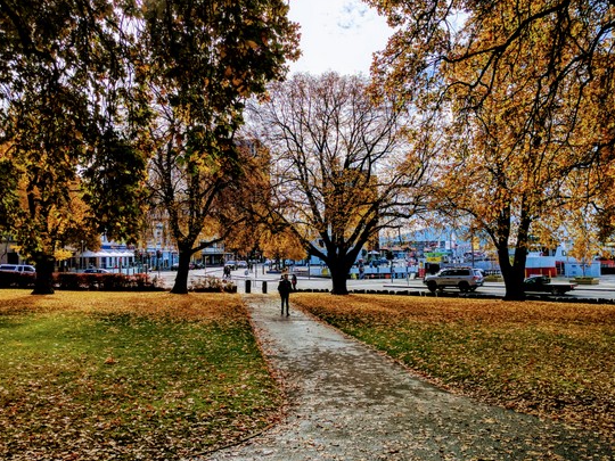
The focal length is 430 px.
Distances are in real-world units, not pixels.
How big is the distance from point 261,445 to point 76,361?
6431mm

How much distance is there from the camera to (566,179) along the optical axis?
641 inches

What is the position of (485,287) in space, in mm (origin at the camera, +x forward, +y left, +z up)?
(42674, -18028, -5767)

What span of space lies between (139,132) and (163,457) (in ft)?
18.3

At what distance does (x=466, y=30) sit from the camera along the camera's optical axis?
34.6 feet

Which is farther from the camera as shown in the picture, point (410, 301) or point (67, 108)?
point (410, 301)

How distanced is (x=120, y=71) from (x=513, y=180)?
42.6 ft

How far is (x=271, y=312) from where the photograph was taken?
2007 cm

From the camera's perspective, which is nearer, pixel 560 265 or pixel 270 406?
pixel 270 406

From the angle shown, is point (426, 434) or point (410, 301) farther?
point (410, 301)

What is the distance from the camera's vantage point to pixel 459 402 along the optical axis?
713cm

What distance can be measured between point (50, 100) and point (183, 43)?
3.26m

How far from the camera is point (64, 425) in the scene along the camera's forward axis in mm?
6166

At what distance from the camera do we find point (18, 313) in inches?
684

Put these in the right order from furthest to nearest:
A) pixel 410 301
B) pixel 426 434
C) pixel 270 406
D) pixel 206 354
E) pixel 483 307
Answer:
pixel 410 301 → pixel 483 307 → pixel 206 354 → pixel 270 406 → pixel 426 434

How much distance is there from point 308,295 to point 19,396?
914 inches

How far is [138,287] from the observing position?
3291 centimetres

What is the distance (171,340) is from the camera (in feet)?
41.6

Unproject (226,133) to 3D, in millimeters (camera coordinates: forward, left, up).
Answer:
(6012, 1135, 1351)

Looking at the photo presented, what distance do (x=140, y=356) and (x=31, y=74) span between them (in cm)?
658

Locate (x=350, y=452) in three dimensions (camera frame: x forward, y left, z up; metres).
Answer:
(5.20, -0.53, -2.73)

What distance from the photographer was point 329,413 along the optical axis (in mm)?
6626

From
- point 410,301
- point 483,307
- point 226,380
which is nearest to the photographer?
point 226,380
